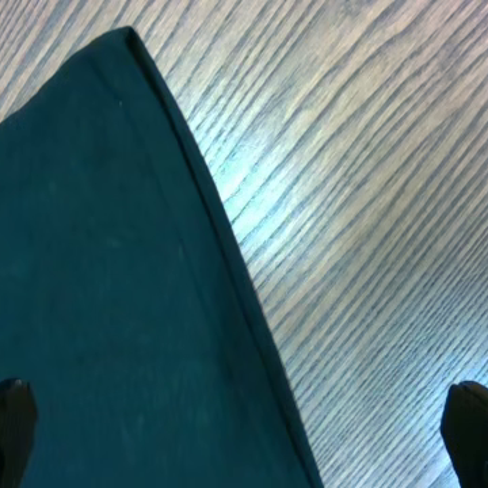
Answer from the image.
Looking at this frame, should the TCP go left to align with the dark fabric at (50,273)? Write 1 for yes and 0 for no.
1
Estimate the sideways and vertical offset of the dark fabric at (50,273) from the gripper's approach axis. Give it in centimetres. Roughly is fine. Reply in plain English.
You'd move 10 cm to the left and 4 cm down.
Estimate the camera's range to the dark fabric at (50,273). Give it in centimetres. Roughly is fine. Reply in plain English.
22 cm.
